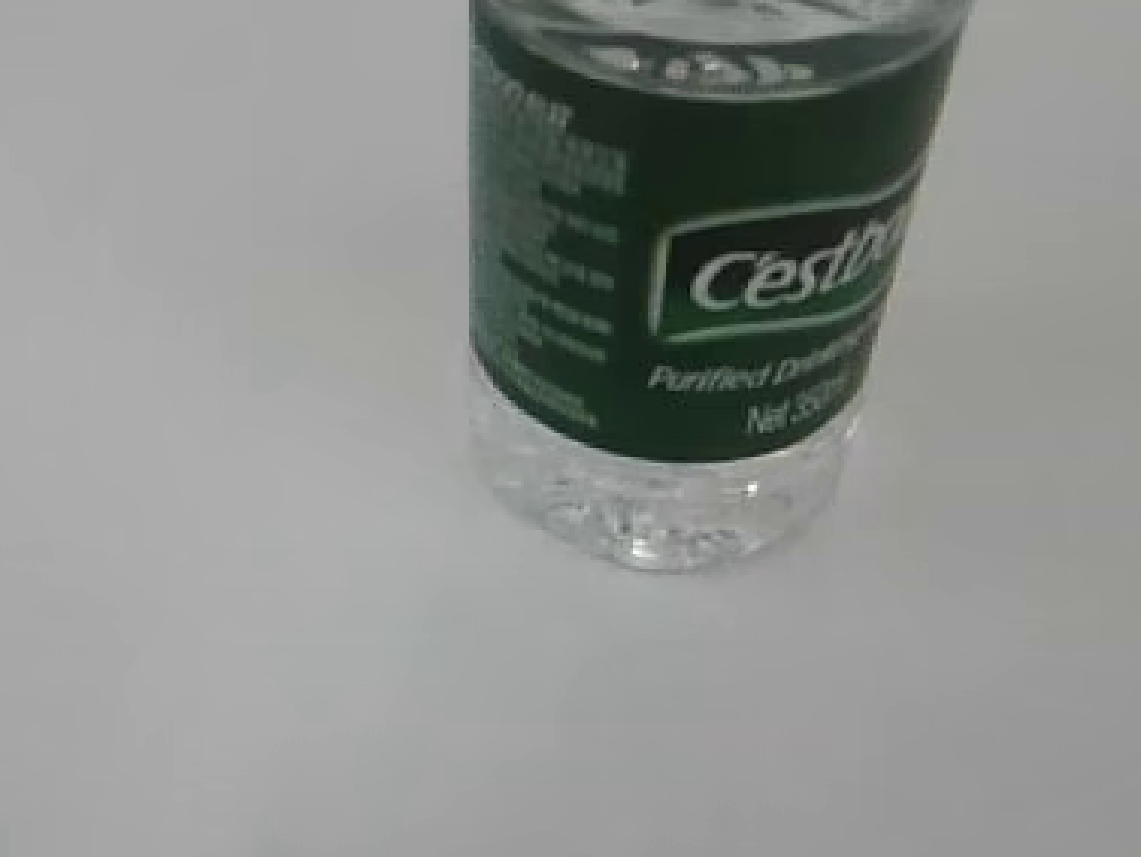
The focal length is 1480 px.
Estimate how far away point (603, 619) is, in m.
0.216
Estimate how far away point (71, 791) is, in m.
0.199
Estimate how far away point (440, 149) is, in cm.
29.0
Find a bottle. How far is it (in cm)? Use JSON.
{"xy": [715, 252], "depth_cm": 17.4}
